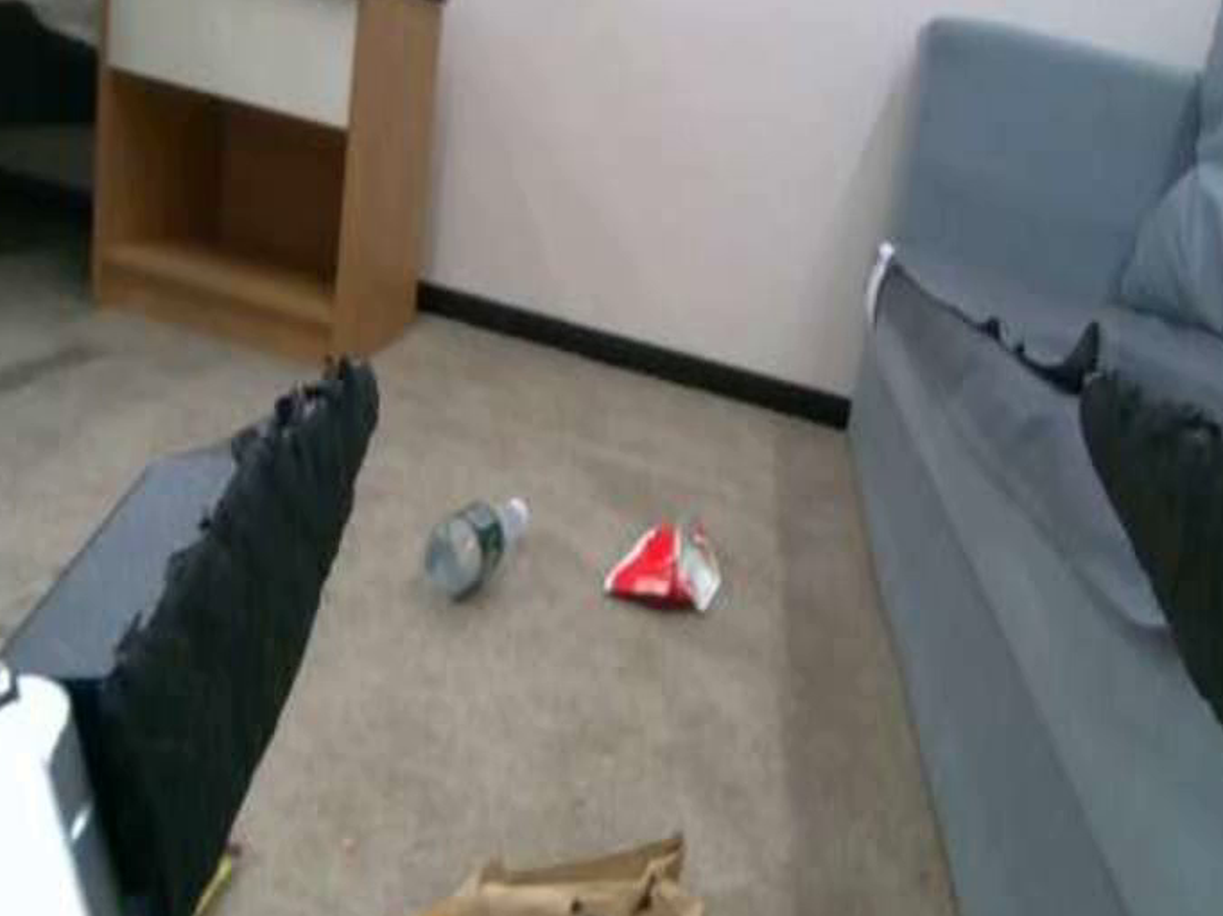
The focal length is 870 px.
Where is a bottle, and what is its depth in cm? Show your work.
Location: (467, 545)
Edge pixels: (449, 515), (499, 566)
Span in pixels = √((499 − 449)² + (566 − 515)²) = 71 px
Real span ≈ 6.7 cm
Depth = focal length × real span / span in pixels = 870 × 6.7 / 71 = 82.1 cm
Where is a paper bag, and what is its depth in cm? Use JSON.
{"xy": [562, 909], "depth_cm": 51.0}
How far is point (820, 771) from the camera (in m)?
0.79
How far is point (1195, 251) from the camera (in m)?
1.23
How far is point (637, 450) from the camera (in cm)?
134.1
